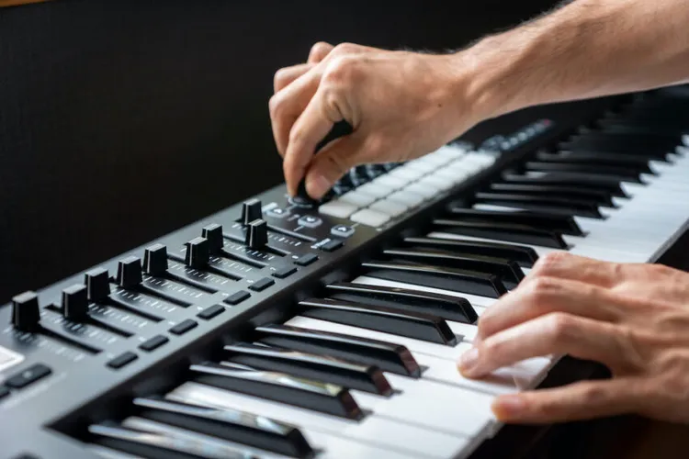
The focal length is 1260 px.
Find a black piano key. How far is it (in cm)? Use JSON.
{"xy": [280, 388], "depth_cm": 53.2}
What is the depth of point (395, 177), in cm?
77.8
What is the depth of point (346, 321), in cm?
60.6
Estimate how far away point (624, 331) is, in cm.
54.5
